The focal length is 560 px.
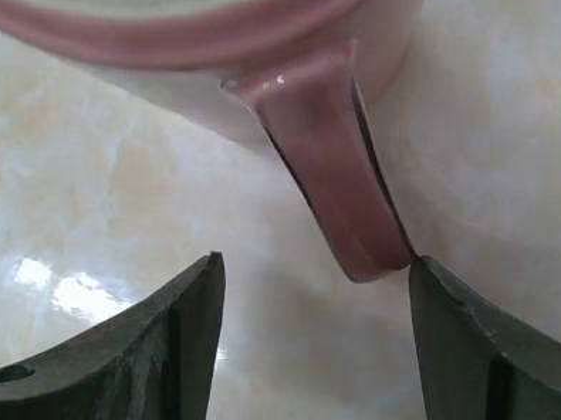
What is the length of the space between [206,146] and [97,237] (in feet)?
0.154

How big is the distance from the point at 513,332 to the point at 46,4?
8.6 centimetres

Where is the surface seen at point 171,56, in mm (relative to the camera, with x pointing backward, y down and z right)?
(-70, -19, -13)

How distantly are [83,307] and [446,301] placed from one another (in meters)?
0.127

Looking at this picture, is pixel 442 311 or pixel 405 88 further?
pixel 405 88

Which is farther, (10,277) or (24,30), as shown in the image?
(10,277)

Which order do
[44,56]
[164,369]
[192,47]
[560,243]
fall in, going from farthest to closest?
1. [44,56]
2. [560,243]
3. [164,369]
4. [192,47]

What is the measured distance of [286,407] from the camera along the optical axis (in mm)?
182

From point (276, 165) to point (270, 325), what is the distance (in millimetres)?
52

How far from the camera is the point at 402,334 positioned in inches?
6.93

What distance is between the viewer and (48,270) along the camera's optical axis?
0.191m

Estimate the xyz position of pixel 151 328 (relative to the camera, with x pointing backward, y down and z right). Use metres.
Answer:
(-0.099, 0.020, -0.022)

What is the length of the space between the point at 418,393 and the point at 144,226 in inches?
4.08

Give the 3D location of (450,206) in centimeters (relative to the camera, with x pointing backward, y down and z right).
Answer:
(-17.3, -0.1, 5.4)

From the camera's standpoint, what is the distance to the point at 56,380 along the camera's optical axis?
7.6cm

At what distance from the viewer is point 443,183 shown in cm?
17.3

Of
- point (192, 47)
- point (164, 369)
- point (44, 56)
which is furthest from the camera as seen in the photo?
point (44, 56)

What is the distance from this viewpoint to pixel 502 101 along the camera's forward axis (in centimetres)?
17.0

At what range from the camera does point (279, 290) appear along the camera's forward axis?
181 millimetres

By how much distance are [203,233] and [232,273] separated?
16mm

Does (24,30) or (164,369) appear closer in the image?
(24,30)

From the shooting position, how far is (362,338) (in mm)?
178

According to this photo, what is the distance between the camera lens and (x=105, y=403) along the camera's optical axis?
2.87 inches
